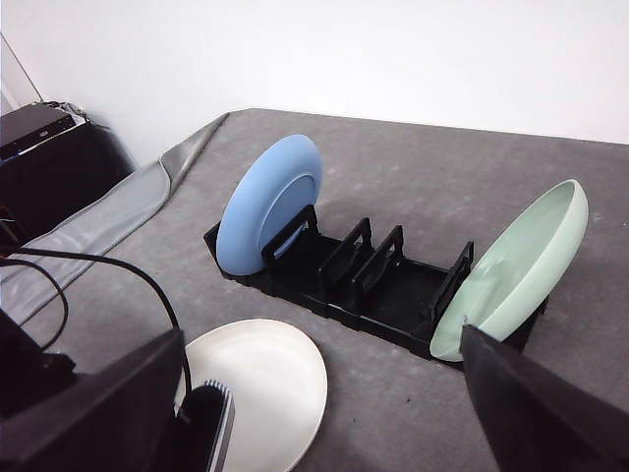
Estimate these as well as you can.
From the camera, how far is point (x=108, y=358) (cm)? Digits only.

57.1

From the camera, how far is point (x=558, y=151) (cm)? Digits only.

70.4

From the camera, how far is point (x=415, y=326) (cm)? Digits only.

49.7

